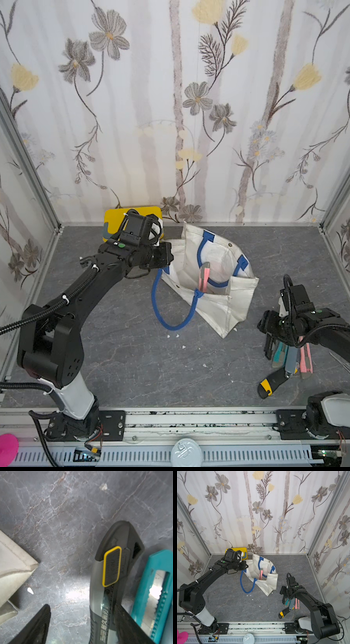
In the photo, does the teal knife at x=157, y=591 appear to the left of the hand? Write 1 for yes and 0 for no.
0
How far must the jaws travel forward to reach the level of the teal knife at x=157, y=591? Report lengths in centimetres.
About 0.7 centimeters.
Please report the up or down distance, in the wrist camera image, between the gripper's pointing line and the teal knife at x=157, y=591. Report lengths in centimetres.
Looks like 1.8 centimeters up.
